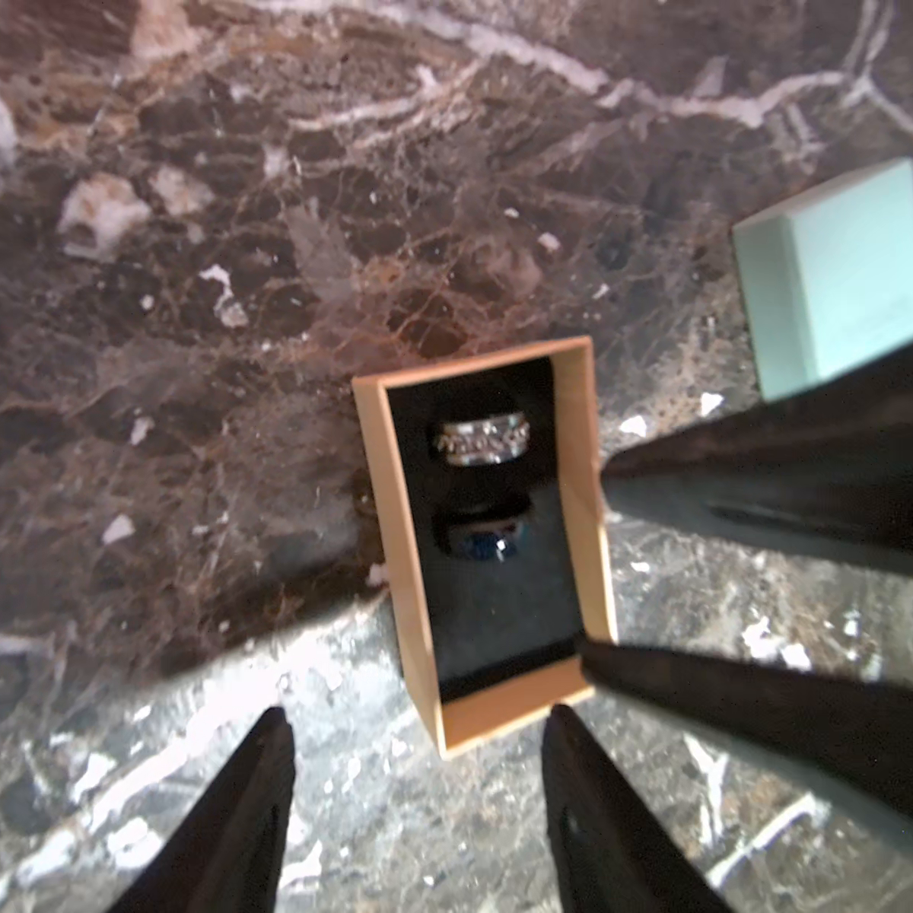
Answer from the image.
Q1. you're the gripper. is the box seen at (830,255) less than 35 centimetres from your fingertips?
A1. yes

